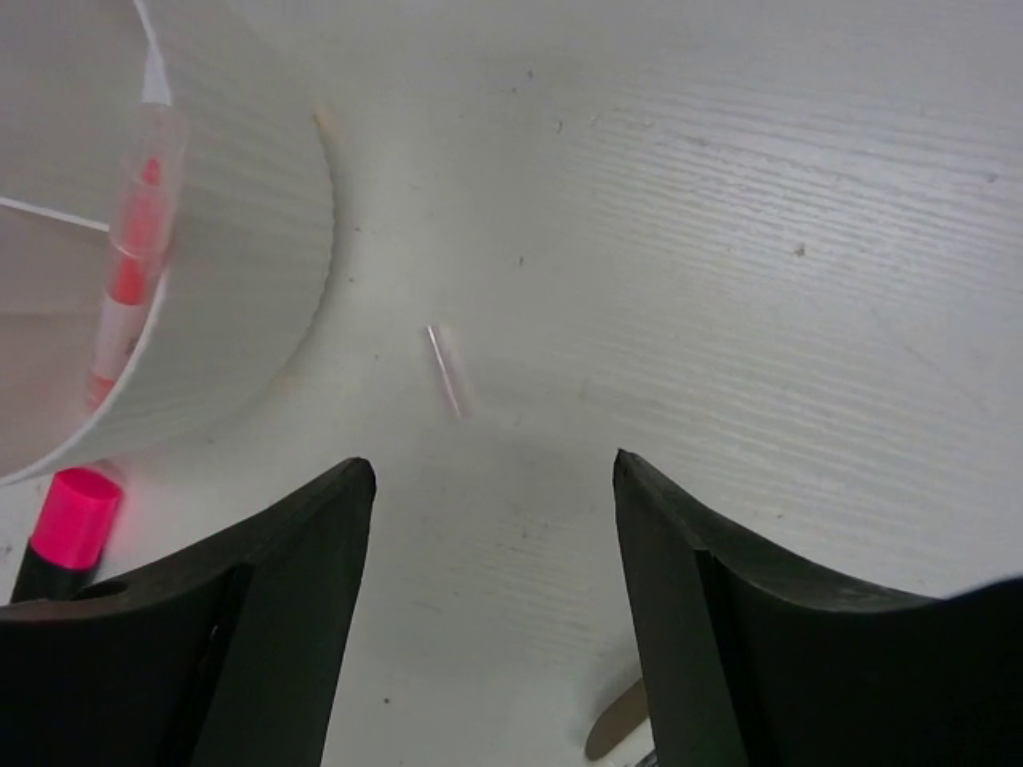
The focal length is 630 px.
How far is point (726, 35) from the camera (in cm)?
18.7
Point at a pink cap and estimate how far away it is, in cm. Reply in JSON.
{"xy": [80, 507], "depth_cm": 23.5}
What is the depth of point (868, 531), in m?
0.197
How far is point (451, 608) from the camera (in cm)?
22.7
